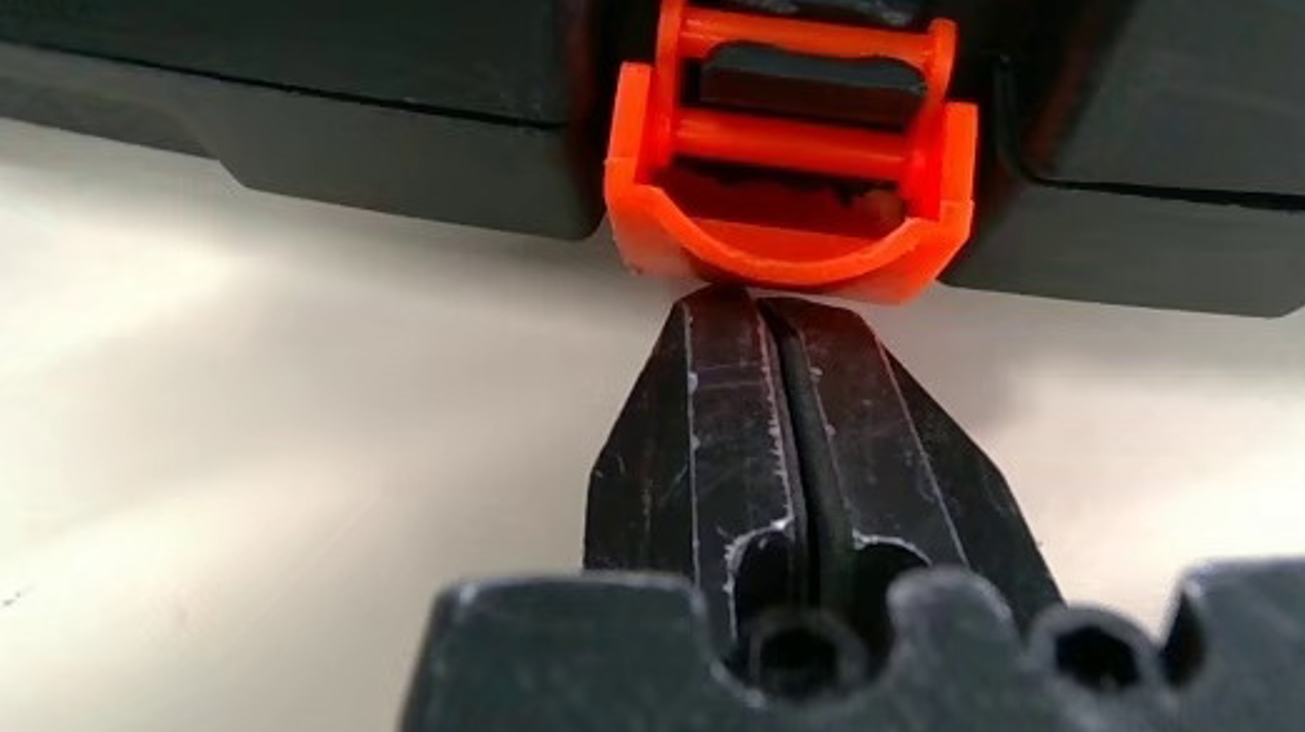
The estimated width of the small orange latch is 2.7 cm.
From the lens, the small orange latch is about 8.3 cm away.
